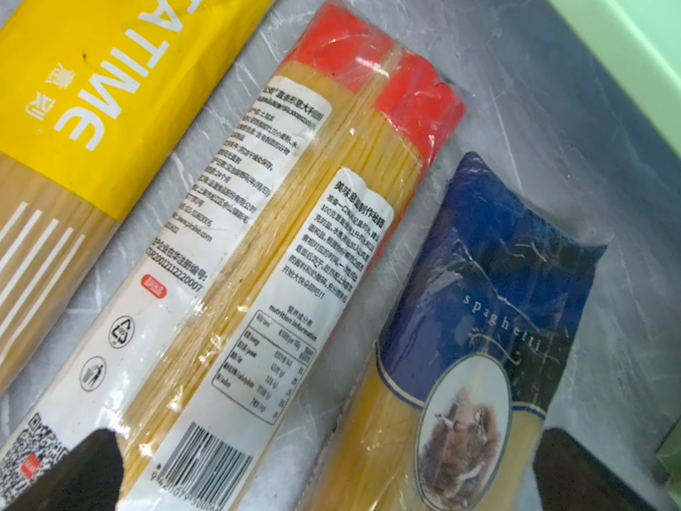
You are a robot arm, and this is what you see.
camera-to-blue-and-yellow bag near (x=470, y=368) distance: 16.9 centimetres.
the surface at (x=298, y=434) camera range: 18.4 centimetres.
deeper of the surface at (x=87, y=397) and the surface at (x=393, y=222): The surface at (x=393, y=222).
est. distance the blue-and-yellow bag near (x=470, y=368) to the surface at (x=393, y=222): 6.4 centimetres.
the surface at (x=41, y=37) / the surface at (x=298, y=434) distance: 18.4 centimetres.
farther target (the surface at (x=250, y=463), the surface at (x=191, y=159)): The surface at (x=191, y=159).
